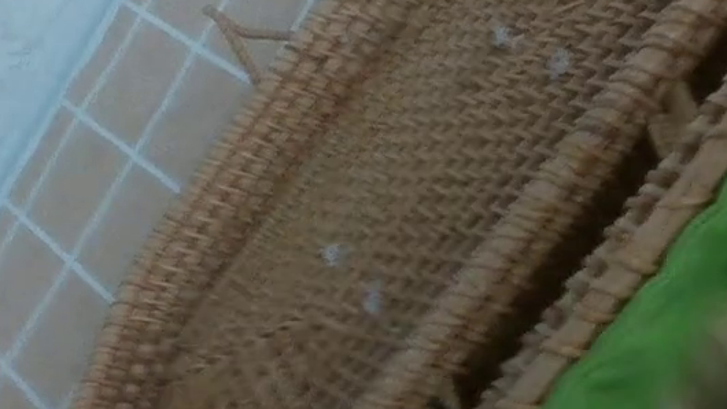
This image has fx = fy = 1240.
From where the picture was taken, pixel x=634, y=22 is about 347 mm away.
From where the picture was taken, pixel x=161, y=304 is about 411 mm away.
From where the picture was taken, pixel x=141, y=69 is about 514 mm away.
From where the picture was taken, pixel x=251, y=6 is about 491 mm away.
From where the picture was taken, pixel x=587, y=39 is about 360 mm away.
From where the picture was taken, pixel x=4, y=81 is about 528 mm away.
